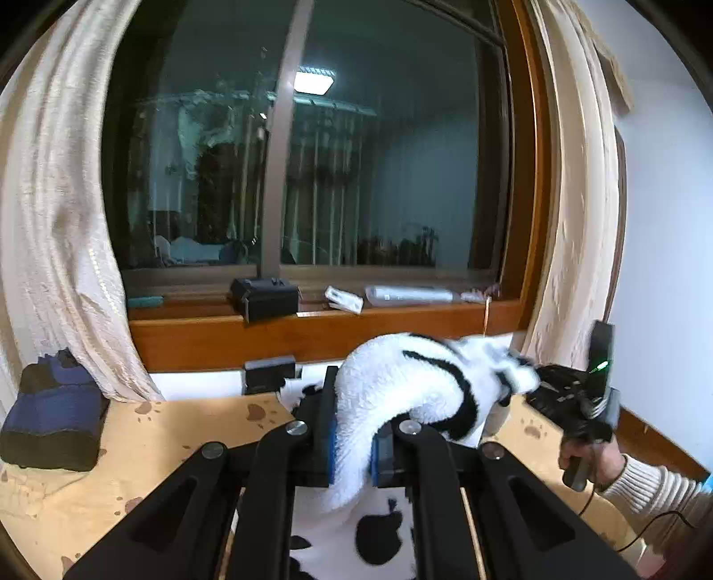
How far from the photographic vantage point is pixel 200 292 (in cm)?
50.6

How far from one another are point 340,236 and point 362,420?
58.5cm

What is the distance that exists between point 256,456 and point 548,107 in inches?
40.30

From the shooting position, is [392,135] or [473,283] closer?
[392,135]

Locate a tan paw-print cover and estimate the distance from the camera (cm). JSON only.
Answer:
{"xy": [156, 437], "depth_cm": 32.9}

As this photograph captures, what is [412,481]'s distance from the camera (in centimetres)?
6.3

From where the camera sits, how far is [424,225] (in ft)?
2.327

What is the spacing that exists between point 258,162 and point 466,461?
2.005 ft

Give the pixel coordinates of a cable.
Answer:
[643, 531]

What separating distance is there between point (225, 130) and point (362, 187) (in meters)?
0.351

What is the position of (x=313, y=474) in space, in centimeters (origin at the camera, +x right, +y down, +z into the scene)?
(-1.1, 4.7, 6.5)

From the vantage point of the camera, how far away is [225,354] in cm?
48.1

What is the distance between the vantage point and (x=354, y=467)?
0.240 ft

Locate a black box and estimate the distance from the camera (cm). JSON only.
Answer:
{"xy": [268, 299], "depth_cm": 45.4}

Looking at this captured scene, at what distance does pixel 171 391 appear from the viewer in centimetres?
45.8

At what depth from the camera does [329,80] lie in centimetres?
49.3

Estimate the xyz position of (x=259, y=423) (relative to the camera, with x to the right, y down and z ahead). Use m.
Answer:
(-0.161, 0.209, 0.425)

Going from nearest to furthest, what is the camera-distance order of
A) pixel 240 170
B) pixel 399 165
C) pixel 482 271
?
pixel 240 170 < pixel 399 165 < pixel 482 271

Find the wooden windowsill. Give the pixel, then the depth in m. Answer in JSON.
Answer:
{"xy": [312, 330], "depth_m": 0.528}

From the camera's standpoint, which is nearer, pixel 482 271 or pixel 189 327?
pixel 189 327

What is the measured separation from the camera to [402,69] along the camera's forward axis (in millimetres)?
534
